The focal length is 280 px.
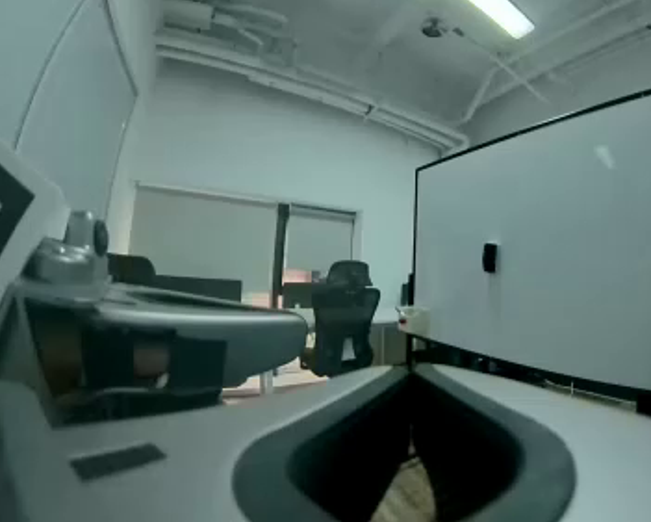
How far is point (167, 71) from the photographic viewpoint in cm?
235.7

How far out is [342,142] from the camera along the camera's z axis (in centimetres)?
293.7

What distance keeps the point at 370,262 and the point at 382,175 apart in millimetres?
1029

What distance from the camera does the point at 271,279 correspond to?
9.296 feet

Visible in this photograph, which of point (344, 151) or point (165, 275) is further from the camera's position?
point (344, 151)

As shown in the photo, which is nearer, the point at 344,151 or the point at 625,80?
the point at 625,80

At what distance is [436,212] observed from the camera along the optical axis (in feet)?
4.00

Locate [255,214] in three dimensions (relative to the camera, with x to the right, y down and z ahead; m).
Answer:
(-0.691, -0.438, 2.765)

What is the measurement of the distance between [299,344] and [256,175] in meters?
2.80

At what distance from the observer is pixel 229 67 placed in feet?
6.99

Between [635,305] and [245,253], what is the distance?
2790 mm

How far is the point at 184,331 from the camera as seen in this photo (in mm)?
101

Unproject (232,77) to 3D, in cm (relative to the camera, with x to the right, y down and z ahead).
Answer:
(-102.9, -179.4, 253.9)

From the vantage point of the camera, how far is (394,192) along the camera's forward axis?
3.16 metres

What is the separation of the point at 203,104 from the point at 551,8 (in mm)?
3422

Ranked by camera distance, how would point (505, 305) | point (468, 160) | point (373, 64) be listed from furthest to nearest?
point (373, 64) → point (468, 160) → point (505, 305)

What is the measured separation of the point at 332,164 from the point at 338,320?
172.6cm

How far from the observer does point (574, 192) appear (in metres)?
0.62

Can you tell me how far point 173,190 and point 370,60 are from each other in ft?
7.89

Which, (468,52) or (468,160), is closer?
(468,160)

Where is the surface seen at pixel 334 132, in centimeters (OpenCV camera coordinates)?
(5.6, -139.2, 290.2)

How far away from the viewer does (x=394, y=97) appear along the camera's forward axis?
8.438ft

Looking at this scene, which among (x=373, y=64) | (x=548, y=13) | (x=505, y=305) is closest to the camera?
(x=505, y=305)
